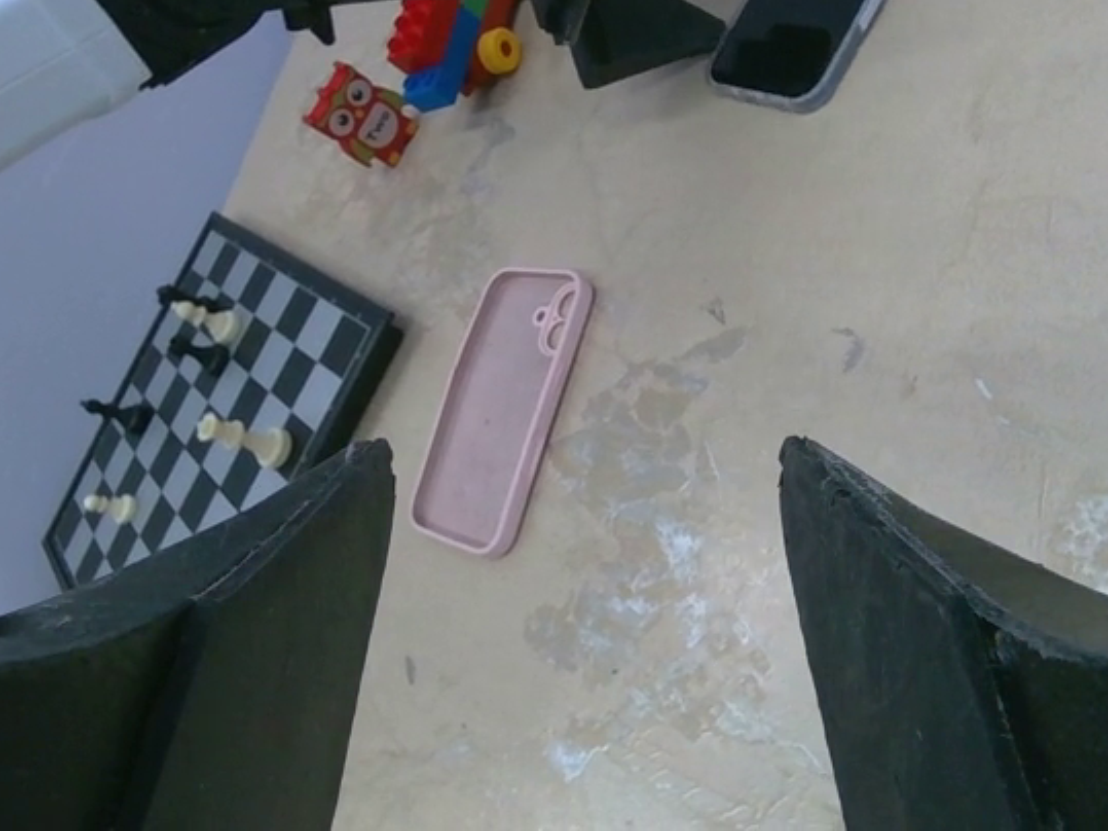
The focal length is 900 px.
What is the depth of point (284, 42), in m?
0.888
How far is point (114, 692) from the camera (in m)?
0.064
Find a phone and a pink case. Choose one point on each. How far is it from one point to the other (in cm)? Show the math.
Phone: at (786, 50), depth ≈ 42.9 cm
Pink case: at (531, 315), depth ≈ 48.4 cm
Difference across the image ≈ 17.8 cm
Depth difference = 48.4 - 42.9 = 5.5 cm
Total distance = sqrt(difference across the image^2 + depth difference^2) = sqrt(17.8^2 + 5.5^2) = 18.6 cm
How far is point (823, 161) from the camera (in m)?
0.401
